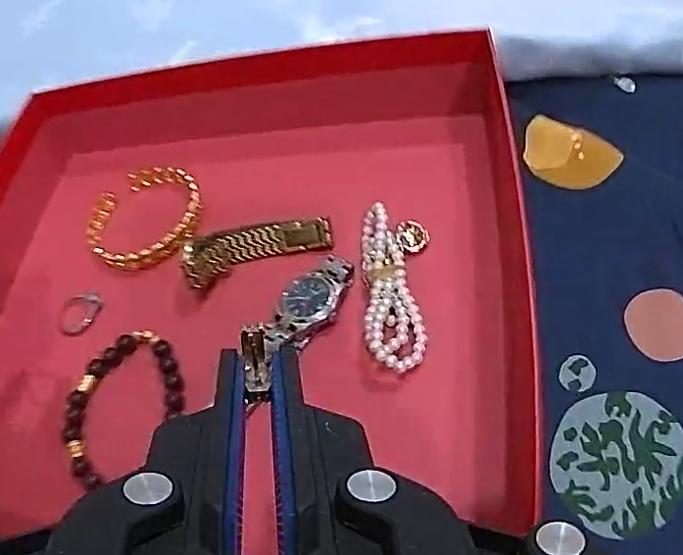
Looking through the camera, point (440, 161) is about 267 millimeters away.
As far as I can tell, point (242, 82) is 273 millimeters from the camera.
From the lens, point (626, 204) is about 234 millimeters away.
Point (471, 381) sits 210 millimeters from the camera.
Between point (560, 103) and point (440, 161), the distance is 67 millimeters.
Checking point (70, 44) against point (407, 96), the farther from the camera turns out to be point (70, 44).
Point (560, 103) sits 267 millimeters from the camera.
